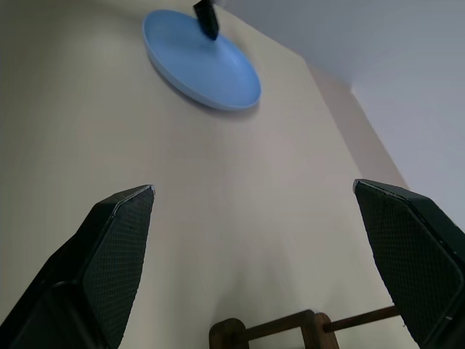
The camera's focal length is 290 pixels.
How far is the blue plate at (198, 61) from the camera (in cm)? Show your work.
True span ≈ 18.7 cm
Opposite edges: (142, 24), (257, 100)
Apparent span = sqrt((257 - 142)^2 + (100 - 24)^2) = 138 px
Distance from the camera = focal length * true span / apparent span = 290 * 18.7 / 138 = 39.3 cm
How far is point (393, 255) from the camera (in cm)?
7.8
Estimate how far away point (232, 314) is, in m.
0.243
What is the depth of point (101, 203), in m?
0.075
